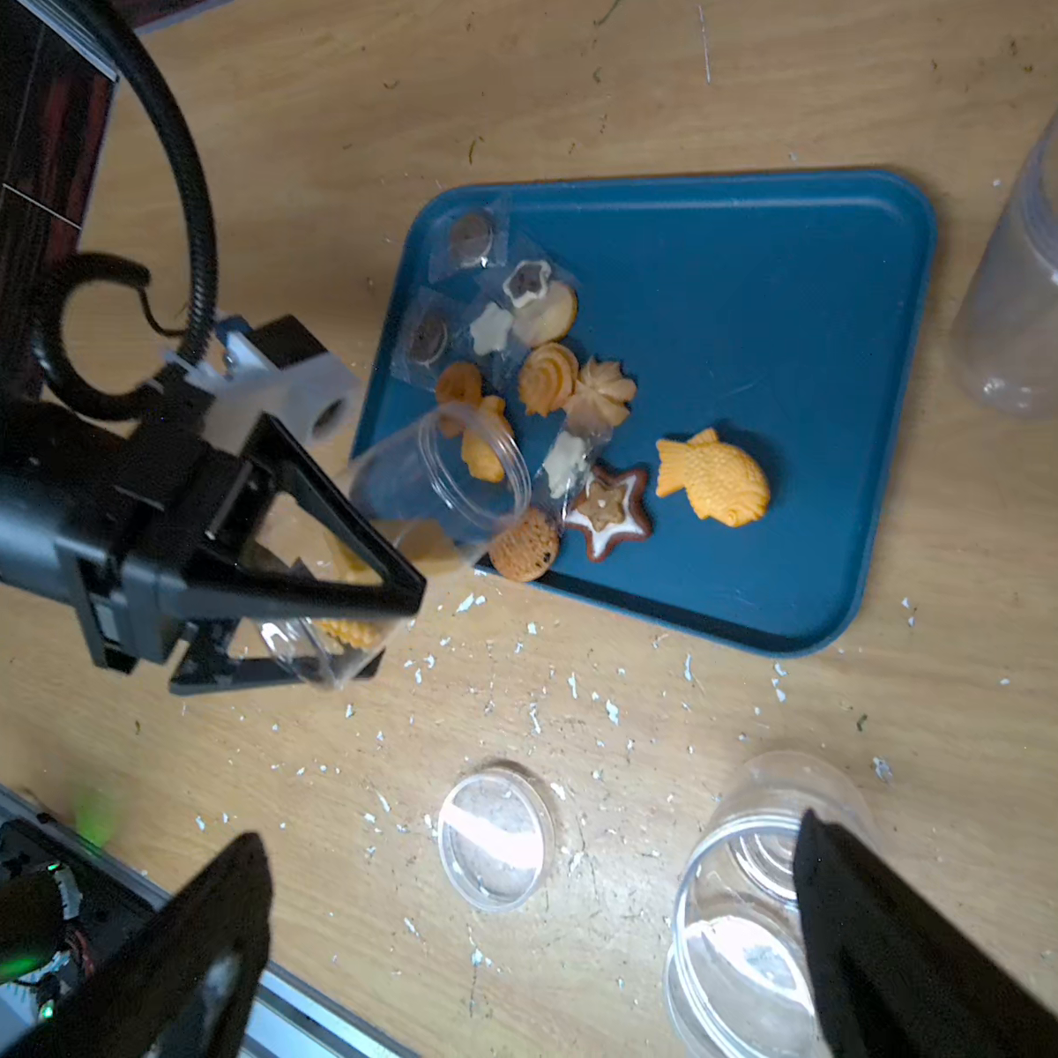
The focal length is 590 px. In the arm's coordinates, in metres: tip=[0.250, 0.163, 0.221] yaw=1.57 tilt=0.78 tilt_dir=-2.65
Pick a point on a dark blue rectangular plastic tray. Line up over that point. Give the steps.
Dark blue rectangular plastic tray: pixel (814, 322)
Going straight down, the gripper lands at: (719, 727)
Error right in the image ≈ 0.056 m
Error up in the image ≈ 0.181 m
Image right, in the arm's axes = (cos(yaw), sin(yaw)) = (cos(1.57), sin(1.57)) = (0.001, 1.000)
Image up, in the arm's axes = (-sin(yaw), cos(yaw)) = (-1.000, 0.001)
Move = error right × image right + error up × image up = 0.056 × (0.001, 1.000) + 0.181 × (-1.000, 0.001) = (-0.181, 0.056) m
Goal = tip + move = (0.250, 0.163) + (-0.181, 0.056) = (0.069, 0.219) m
Length of the move = √((-0.181)² + 0.056²) = 0.189 m
Lined up to begin with (within 0.02 m)? 0.189 ≥ 0.02, so no
